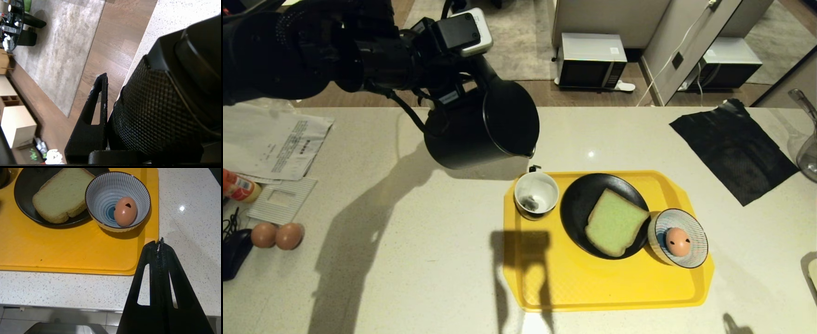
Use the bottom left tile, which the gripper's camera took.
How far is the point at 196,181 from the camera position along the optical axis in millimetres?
440

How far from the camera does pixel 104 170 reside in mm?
431

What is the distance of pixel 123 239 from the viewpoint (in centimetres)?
39.2

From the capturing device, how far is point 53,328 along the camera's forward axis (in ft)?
3.073

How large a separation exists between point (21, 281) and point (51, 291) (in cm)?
5.8

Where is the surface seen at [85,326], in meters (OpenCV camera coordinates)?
(-0.115, 0.353, 0.924)

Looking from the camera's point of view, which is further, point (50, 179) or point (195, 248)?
point (50, 179)

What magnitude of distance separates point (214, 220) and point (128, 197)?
0.198 m

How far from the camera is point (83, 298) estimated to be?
0.359 meters

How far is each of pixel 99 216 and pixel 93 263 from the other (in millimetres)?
87

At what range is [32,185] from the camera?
44.8cm

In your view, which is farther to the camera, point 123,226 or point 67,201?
point 67,201

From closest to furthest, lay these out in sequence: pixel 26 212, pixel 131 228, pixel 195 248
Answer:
1. pixel 131 228
2. pixel 195 248
3. pixel 26 212

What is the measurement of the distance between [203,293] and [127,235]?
0.184 metres

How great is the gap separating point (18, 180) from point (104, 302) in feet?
1.037

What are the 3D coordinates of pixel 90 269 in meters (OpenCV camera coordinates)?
(-0.036, 0.035, 0.371)

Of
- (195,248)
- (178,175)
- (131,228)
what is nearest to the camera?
(131,228)

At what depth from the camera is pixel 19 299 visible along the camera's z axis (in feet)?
1.213

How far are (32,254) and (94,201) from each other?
0.156 metres

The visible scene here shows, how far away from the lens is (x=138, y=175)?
44.8 cm

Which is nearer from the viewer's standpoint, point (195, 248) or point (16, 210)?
point (195, 248)

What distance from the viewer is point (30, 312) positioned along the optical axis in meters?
1.216

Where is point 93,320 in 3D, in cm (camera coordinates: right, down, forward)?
(-9.6, 41.3, 116.5)
